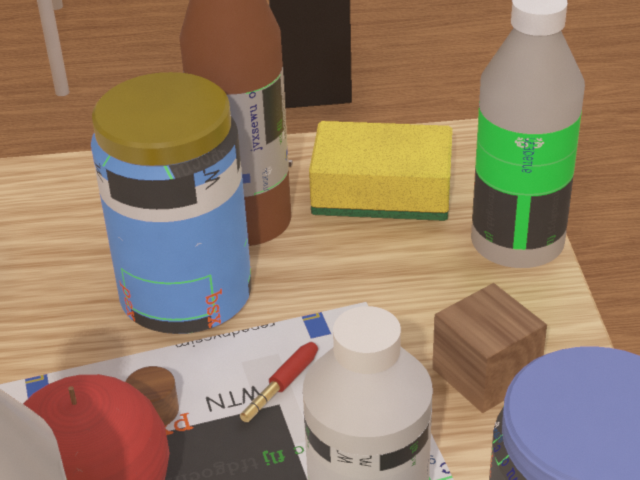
<question>Could you check which is nearer to the camera, the block at column 485, row 344 or the sponge at column 381, row 170?</question>
<answer>The block</answer>
<question>Could you check which is nearer to the camera, pixel column 182, row 157 or pixel column 281, row 116?</question>
<answer>Pixel column 182, row 157</answer>
<question>How far is the bottle at column 527, row 140 from me, looking through this camera?</question>
<answer>Roughly 68.6 cm</answer>
<question>What's the distance from my viewpoint to pixel column 141, row 327?</question>
<answer>Roughly 71.5 cm</answer>
<question>How far apart, point to point, are the sponge at column 381, row 170 and pixel column 99, row 364?</question>
<answer>Roughly 21.8 cm</answer>
